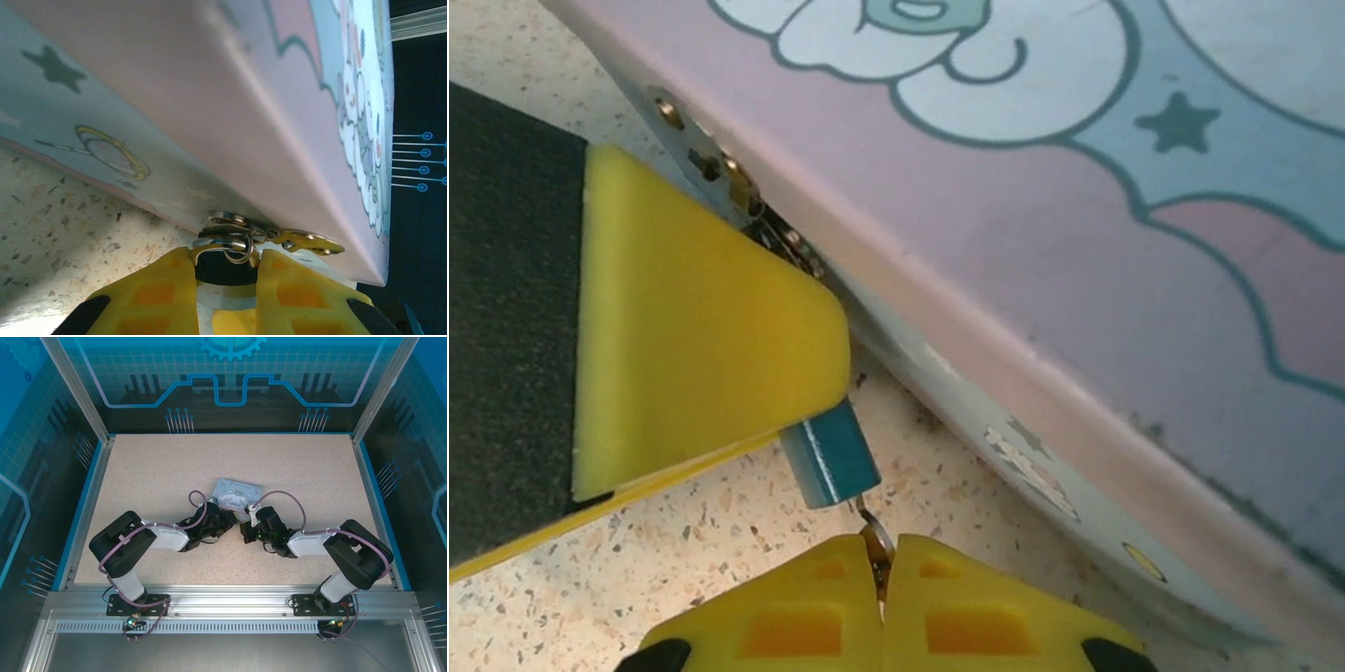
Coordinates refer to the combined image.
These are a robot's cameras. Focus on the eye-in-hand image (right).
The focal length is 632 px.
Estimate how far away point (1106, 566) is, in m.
0.106
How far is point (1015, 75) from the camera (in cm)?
6.0
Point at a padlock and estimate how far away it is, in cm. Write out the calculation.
Pixel: (832, 454)
Edges: (793, 471), (864, 440)
Size in the image = sqrt((864 - 793)^2 + (471 - 440)^2) = 77 px
True size ≈ 1.1 cm
Distance = focal length * true size / size in the image = 632 * 1.1 / 77 = 9.0 cm
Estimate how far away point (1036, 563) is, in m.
0.117
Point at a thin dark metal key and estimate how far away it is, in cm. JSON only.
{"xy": [872, 545], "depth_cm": 8.8}
